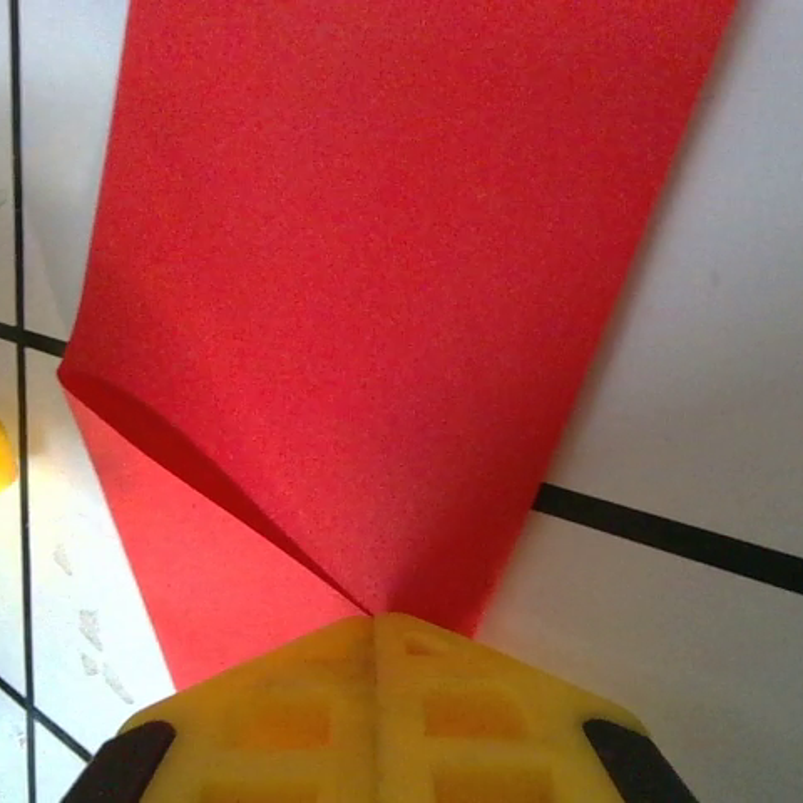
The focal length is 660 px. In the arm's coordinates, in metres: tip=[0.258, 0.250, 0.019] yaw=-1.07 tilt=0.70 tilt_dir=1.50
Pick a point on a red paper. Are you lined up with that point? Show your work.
Red paper: at (377, 208)
Going straight down, the gripper lands at: (404, 630)
Error right in the image: about -0.001 m
Error up in the image: about 0.062 m
Image right, in the arm's axes = (cos(yaw), sin(yaw)) = (cos(-1.07), sin(-1.07)) = (0.480, -0.877)
Image up, in the arm's axes = (-sin(yaw), cos(yaw)) = (0.877, 0.480)
Move = error right * image right + error up * image up = -0.001 * (0.480, -0.877) + 0.062 * (0.877, 0.480) = (0.054, 0.031) m
New position = tip + move = (0.258, 0.250) + (0.054, 0.031) = (0.312, 0.281) m
Length of the move = sqrt(0.054^2 + 0.031^2) = 0.062 m
Lined up (within 0.02 m)? 0.062 >= 0.02, so no
